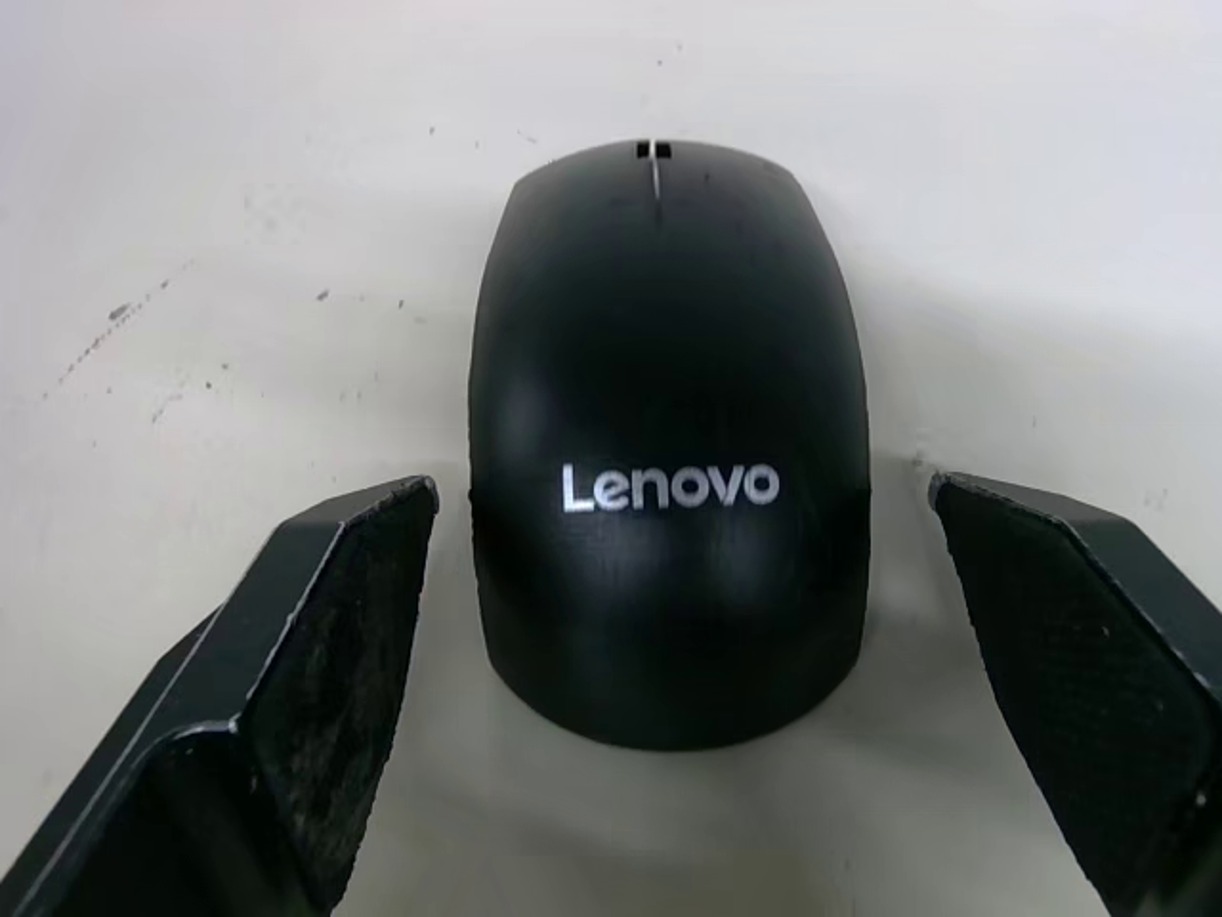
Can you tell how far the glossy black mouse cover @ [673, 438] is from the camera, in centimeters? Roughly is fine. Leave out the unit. 9
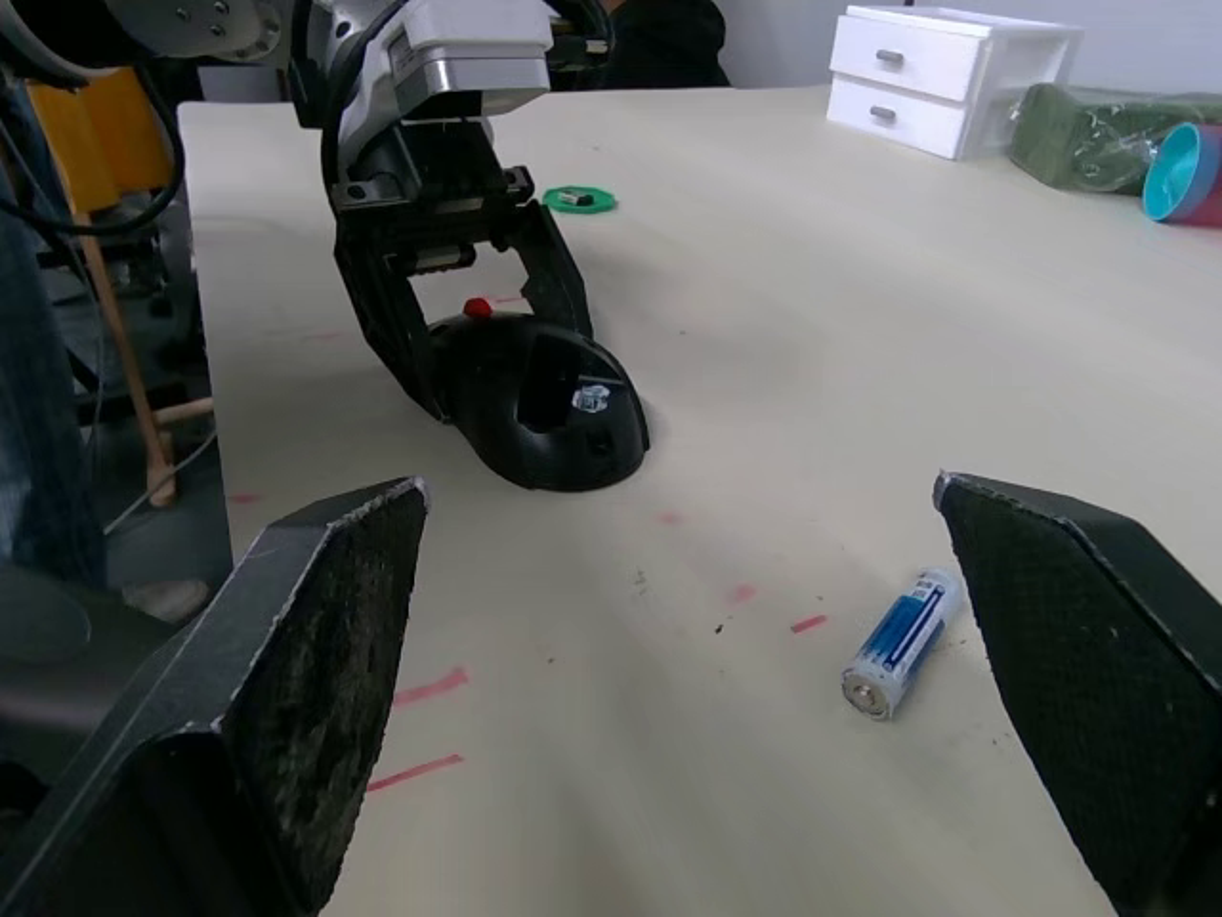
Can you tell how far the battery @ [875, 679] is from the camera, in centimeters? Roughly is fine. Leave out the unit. 17
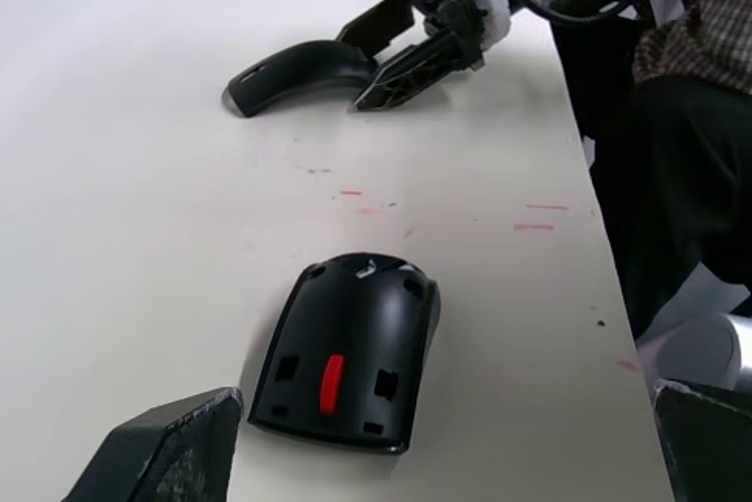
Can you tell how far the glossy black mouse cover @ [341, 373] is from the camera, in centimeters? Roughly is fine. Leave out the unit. 21
